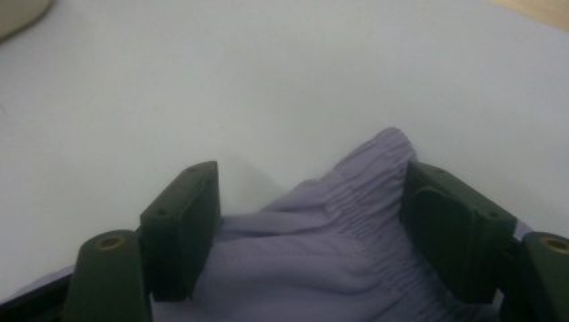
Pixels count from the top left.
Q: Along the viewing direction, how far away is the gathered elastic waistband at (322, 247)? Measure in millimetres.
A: 88
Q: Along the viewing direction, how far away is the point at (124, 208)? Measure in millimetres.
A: 112
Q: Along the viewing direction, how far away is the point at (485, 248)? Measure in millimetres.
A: 67
